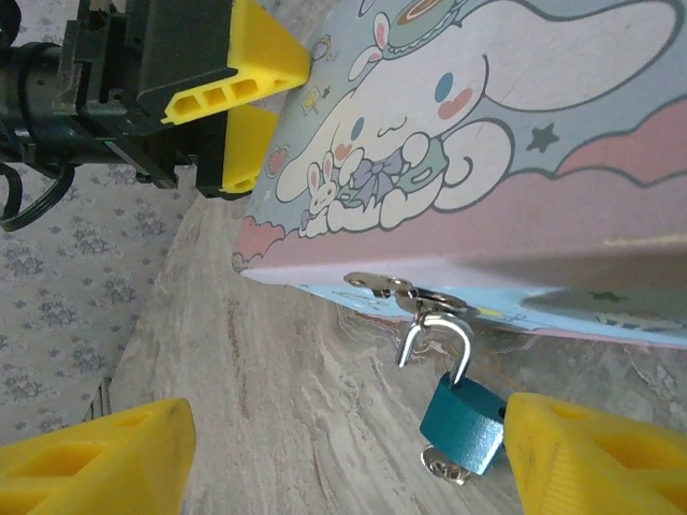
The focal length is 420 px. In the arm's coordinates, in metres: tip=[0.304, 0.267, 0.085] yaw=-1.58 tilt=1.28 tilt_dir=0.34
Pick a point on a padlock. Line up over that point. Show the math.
Padlock: at (462, 424)
Going straight down, the gripper lands at: (483, 451)
Gap right in the picture ~ -0.004 m
Gap up in the picture ~ 0.007 m
Picture right, in the arm's axes = (cos(yaw), sin(yaw)) = (cos(-1.58), sin(-1.58)) = (-0.009, -1.000)
Picture up, in the arm's axes = (-sin(yaw), cos(yaw)) = (1.000, -0.009)
Move = gap right * picture right + gap up * picture up = -0.004 * (-0.009, -1.000) + 0.007 * (1.000, -0.009) = (0.007, 0.004) m
Target = tip + move = (0.304, 0.267) + (0.007, 0.004) = (0.311, 0.271) m
Distance to move = sqrt(0.007**2 + 0.004**2) = 0.008 m
Lined up already (within 0.02 m)? 0.008 < 0.02, so yes
